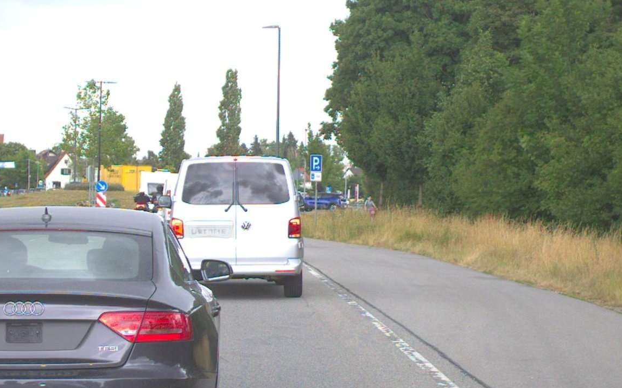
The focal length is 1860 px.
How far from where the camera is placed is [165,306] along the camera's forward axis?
8.64 metres

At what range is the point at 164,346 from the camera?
28.3 feet

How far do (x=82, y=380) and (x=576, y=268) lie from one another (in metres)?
26.3

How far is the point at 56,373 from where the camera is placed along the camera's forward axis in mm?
8555

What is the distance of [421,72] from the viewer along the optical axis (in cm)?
7445

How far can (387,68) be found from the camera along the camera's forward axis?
8002 centimetres

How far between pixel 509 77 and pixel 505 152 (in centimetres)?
1270

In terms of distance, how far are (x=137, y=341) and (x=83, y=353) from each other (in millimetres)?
260

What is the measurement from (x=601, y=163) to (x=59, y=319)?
41.6m

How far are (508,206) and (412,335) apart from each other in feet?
113

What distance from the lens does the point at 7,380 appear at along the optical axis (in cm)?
851

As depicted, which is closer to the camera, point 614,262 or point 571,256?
point 614,262

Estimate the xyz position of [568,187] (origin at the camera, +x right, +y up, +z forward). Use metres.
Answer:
(6.92, 0.18, 50.22)

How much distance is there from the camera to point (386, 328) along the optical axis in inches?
801

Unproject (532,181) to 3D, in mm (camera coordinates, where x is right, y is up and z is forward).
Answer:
(6344, 349, 53417)

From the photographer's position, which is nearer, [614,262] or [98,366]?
[98,366]

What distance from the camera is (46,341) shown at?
8629 mm

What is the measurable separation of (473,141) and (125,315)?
55935 mm

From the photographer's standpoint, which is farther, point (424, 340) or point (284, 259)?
point (284, 259)

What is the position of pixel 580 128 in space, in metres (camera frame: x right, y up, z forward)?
(7.44, 1.80, 51.57)

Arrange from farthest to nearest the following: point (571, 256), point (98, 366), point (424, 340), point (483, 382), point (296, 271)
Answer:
point (571, 256) → point (296, 271) → point (424, 340) → point (483, 382) → point (98, 366)

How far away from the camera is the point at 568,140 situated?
164ft

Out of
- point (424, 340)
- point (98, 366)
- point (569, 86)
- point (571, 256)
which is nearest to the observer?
point (98, 366)
